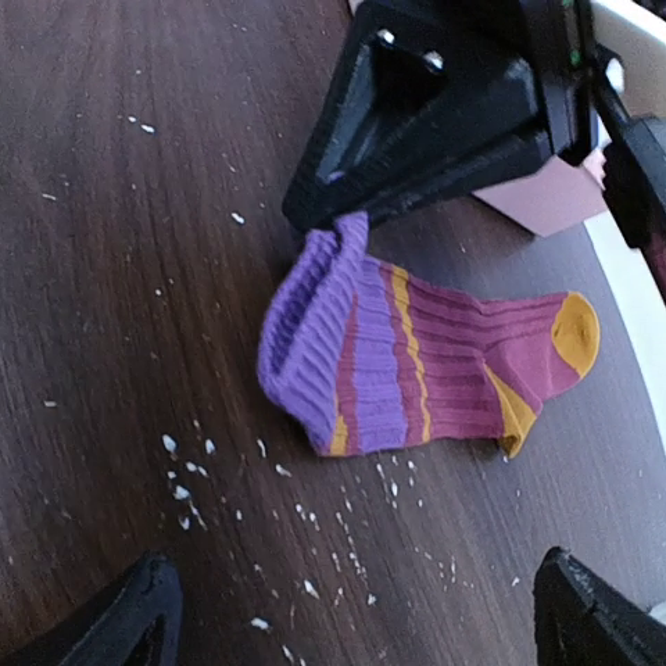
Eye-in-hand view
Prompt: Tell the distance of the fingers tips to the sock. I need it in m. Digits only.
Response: 0.109

